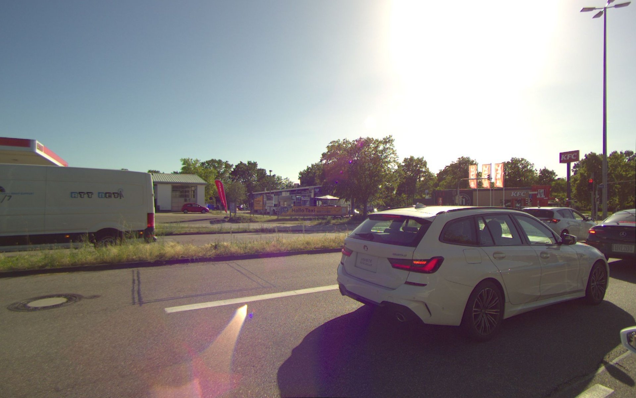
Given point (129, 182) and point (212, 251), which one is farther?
point (129, 182)

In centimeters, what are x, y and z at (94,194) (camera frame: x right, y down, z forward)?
(-654, -18, 944)

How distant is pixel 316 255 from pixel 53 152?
120ft

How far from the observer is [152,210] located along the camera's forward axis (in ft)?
33.4

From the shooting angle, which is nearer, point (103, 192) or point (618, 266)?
point (618, 266)

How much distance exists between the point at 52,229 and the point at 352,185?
25.3 m

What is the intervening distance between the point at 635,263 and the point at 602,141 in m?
17.9

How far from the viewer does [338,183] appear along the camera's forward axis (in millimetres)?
30509

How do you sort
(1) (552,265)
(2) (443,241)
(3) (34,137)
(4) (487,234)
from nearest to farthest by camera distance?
1. (2) (443,241)
2. (4) (487,234)
3. (1) (552,265)
4. (3) (34,137)

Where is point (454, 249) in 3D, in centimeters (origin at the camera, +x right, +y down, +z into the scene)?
(146, 50, 354)

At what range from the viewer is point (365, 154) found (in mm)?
31164

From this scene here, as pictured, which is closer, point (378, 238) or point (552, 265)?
point (378, 238)

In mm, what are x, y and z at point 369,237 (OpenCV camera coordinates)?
(580, 408, 3859)

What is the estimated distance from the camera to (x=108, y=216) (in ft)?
31.4

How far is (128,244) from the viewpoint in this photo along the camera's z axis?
8031 millimetres

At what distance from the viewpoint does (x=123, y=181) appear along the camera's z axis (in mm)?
9866

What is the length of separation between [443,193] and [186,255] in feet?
252

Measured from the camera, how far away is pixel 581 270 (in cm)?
482

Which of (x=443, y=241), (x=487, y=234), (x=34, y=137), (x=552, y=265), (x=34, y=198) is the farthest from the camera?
(x=34, y=137)

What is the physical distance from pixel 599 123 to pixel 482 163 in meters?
36.4

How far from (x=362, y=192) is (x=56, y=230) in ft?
83.2

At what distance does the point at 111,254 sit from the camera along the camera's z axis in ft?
24.4

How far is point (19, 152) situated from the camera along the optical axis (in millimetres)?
28121
